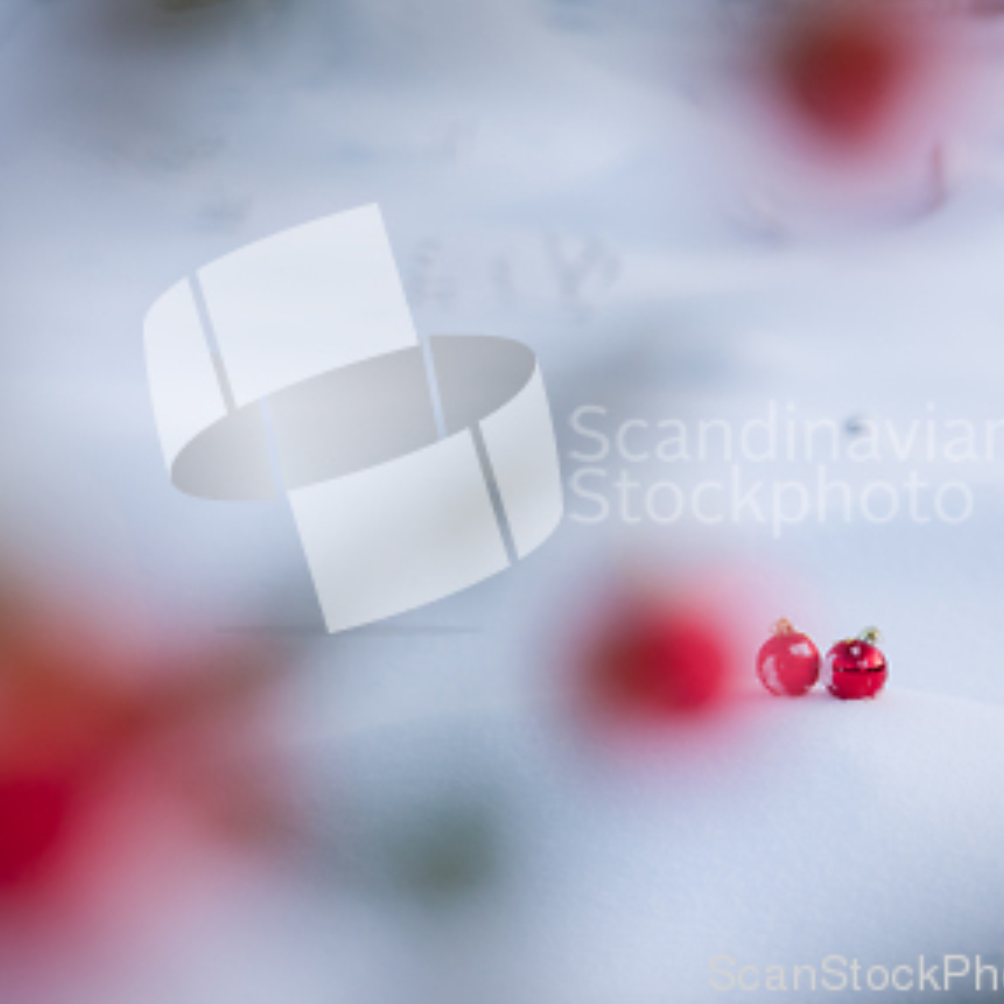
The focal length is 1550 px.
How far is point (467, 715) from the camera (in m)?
1.53
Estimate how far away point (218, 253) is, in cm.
183.9
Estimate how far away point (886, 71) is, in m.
1.89
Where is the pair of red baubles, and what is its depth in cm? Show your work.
Pixel: (841, 666)
Edge pixels: (760, 659), (883, 669)
Size in pixels = sqrt((883 - 760)^2 + (669 - 659)^2) = 123 px
Actual size: about 12.0 cm
Distance = focal length * actual size / size in pixels = 1550 * 12.0 / 123 = 151.2 cm
